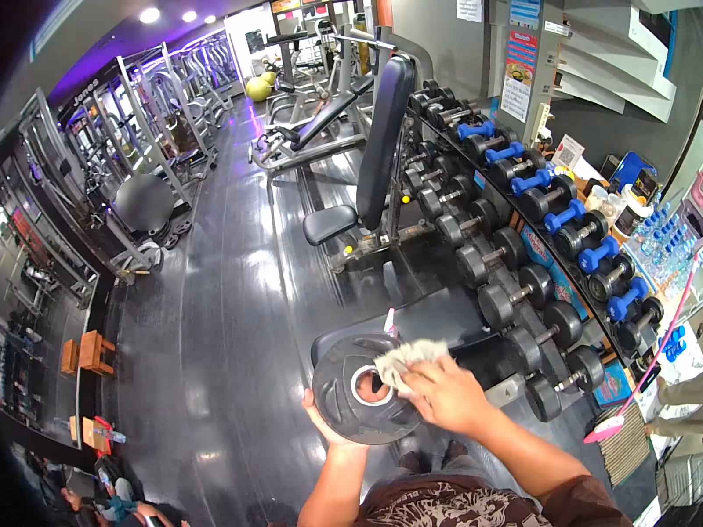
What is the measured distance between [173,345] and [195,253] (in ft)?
3.615

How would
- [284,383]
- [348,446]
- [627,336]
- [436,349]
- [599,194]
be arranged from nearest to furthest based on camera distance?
1. [348,446]
2. [436,349]
3. [627,336]
4. [599,194]
5. [284,383]

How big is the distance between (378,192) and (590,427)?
201.8cm

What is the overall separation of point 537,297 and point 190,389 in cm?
227.8

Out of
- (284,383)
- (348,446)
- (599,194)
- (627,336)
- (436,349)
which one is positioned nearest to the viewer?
(348,446)

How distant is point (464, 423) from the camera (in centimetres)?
30.0

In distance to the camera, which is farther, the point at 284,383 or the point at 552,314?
the point at 284,383

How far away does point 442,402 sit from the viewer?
30.9 cm

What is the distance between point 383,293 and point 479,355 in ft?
2.507

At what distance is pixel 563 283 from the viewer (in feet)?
4.764

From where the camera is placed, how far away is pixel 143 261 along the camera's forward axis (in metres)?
2.436

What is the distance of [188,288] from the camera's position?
7.528 feet

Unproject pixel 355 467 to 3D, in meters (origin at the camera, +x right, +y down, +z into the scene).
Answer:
(-0.004, 0.325, 0.344)

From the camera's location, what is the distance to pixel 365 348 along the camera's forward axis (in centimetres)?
42.5

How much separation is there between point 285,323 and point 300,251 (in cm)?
65.0

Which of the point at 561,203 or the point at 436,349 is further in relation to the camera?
the point at 561,203

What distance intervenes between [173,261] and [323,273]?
6.149 ft

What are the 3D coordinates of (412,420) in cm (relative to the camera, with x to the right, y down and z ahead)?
(8.6, 23.5, 35.1)

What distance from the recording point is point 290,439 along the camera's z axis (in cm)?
134.2

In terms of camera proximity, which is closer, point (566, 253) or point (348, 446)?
point (348, 446)

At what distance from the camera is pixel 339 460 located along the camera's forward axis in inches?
13.74

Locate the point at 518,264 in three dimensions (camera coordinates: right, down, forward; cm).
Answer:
(73.3, 0.5, 103.5)

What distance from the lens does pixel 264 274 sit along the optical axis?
2181 mm
